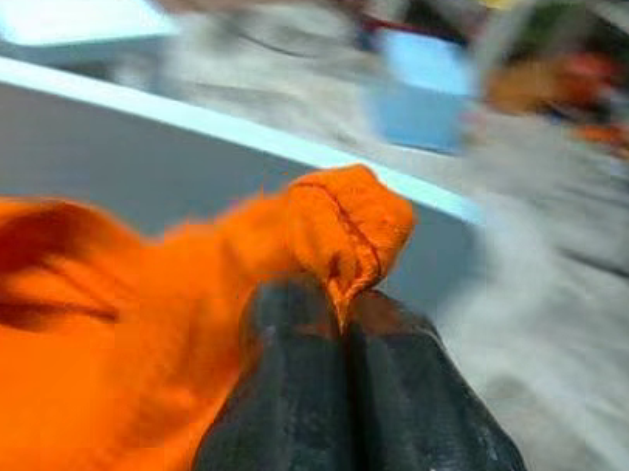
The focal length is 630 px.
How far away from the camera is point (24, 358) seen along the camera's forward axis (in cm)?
11.9

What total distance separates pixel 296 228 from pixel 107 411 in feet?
0.147

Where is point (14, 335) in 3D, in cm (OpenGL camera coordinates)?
(-6.1, -2.0, -12.4)

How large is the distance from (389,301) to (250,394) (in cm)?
2.5

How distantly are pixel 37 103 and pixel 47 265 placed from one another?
0.229 m

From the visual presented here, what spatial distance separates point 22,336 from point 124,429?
0.124ft

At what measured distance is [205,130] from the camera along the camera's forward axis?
13.55 inches

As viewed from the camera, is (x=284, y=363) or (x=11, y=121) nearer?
(x=284, y=363)

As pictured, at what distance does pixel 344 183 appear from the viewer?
10.6 cm

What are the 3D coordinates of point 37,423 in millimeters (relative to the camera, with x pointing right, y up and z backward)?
(-47, -32, -103)

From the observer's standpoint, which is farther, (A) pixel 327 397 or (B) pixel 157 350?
(B) pixel 157 350

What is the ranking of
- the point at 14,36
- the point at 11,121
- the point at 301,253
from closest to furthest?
the point at 301,253 → the point at 11,121 → the point at 14,36

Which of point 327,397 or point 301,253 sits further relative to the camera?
point 301,253

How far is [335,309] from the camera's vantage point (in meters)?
0.086

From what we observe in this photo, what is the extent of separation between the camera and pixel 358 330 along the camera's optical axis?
78 millimetres

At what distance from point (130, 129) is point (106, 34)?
777 mm

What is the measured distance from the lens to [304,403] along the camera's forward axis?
0.062m

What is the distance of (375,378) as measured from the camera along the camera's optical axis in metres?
0.068

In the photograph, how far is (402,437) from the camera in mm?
61

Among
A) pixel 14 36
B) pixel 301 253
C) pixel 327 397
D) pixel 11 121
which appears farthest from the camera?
pixel 14 36

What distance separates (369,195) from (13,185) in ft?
1.062

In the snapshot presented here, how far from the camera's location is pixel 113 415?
0.104 m

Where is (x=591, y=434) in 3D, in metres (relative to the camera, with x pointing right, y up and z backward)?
(0.479, -0.347, -1.092)
